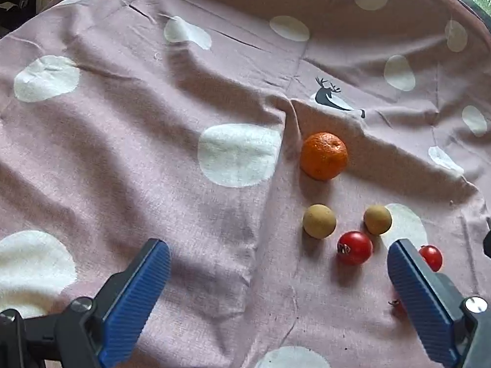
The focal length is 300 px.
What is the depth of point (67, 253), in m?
0.15
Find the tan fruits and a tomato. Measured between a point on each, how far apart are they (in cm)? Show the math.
Tan fruits: pixel (320, 221), depth ≈ 22.8 cm
Tomato: pixel (354, 248), depth ≈ 22.3 cm
Offset in the image plane ≈ 3.4 cm
Depth offset = 22.8 - 22.3 = 0.5 cm
Total distance = √(offset in the image plane² + depth offset²) = √(3.4² + 0.5²) = 3.4 cm
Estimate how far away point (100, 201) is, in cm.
17.6
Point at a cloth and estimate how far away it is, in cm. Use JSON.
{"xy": [85, 144], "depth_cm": 19.0}
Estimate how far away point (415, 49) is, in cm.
48.4
